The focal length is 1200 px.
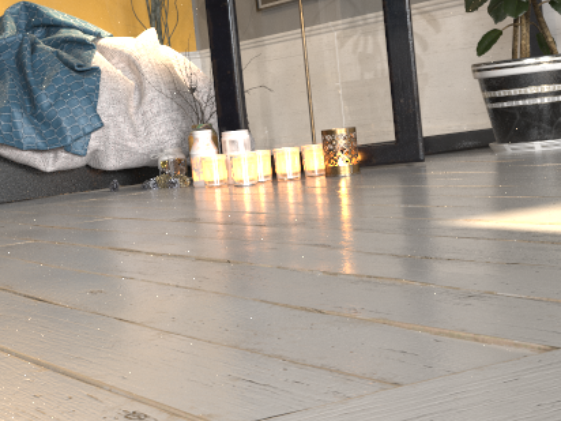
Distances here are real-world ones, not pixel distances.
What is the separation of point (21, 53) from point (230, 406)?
3.36m

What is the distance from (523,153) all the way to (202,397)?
3023 mm

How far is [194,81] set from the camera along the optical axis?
4.41 metres

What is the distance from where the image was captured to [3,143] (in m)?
3.91

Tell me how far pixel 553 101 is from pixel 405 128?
51 centimetres

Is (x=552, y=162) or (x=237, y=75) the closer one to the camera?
(x=552, y=162)

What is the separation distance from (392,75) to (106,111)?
3.21 feet

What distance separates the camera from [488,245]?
171 cm

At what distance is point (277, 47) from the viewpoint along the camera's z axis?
151 inches

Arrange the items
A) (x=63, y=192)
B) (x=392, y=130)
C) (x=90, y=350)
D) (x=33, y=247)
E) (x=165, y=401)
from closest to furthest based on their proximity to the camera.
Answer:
(x=165, y=401) < (x=90, y=350) < (x=33, y=247) < (x=392, y=130) < (x=63, y=192)

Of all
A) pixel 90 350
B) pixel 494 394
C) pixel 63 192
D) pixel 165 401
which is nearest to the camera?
pixel 494 394

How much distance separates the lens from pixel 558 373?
919 millimetres

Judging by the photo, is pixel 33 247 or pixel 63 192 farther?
pixel 63 192

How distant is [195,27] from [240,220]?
14.7 ft

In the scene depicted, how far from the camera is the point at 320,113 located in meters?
3.83

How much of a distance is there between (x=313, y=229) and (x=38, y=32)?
8.92ft

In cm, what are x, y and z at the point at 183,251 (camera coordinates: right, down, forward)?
(-16, 7, 198)

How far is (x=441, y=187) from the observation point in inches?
111

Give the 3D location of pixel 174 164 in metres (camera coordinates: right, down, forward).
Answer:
(-0.35, -0.15, 4.00)

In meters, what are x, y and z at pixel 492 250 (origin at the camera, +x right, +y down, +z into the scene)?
(0.28, 0.05, 1.66)

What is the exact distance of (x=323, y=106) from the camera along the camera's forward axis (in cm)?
383

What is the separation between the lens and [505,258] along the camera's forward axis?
61.8 inches

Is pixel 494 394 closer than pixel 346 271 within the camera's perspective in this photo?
Yes
